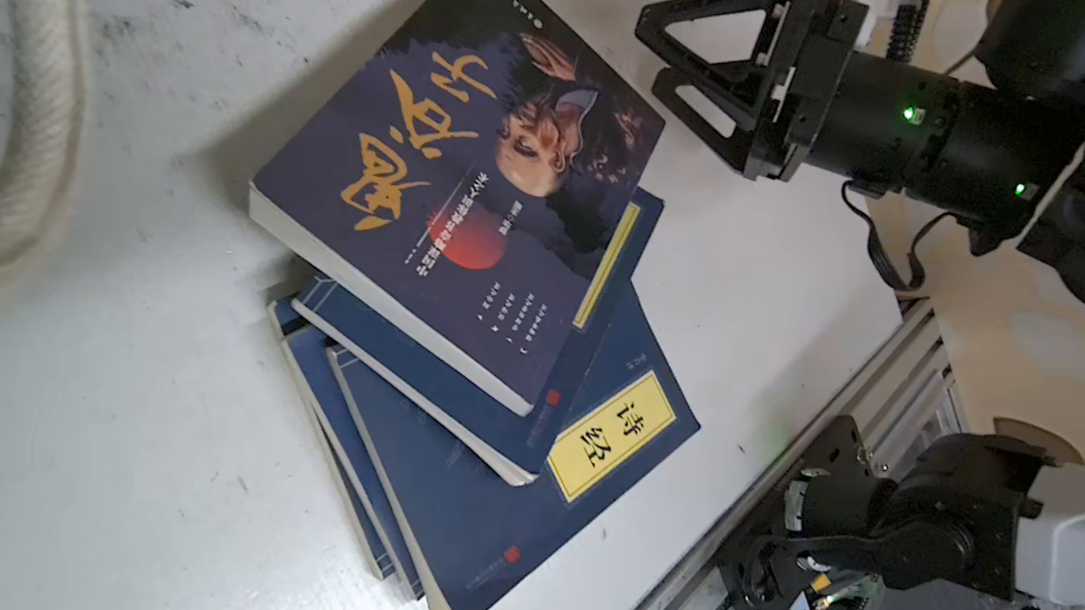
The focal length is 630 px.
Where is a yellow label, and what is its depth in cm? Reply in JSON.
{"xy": [622, 425], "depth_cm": 34.5}
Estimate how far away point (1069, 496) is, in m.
0.347
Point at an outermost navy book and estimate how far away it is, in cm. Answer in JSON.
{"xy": [508, 438], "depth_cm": 28.1}
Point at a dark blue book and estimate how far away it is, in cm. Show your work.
Pixel: (451, 188)
Opposite edges: (355, 73), (602, 263)
Size in the image = √((602 − 355)² + (263 − 73)²) = 312 px
Real size ≈ 14.6 cm
Depth = focal length × real size / size in the image = 630 × 14.6 / 312 = 29.5 cm
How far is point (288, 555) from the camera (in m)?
0.280
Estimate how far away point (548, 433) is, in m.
0.288
